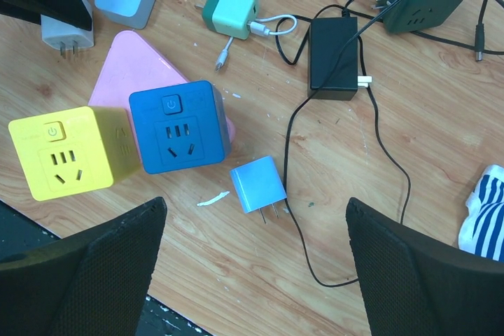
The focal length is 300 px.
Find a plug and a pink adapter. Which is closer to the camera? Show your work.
Plug: at (75, 147), depth ≈ 20.9 cm
Pink adapter: at (137, 70), depth ≈ 26.4 cm
Compare the depths: 20.9 < 26.4
Answer: plug
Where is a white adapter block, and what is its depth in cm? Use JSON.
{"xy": [61, 33], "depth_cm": 28.6}
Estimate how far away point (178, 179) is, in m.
0.299
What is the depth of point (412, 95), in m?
0.307
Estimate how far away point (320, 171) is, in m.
0.300
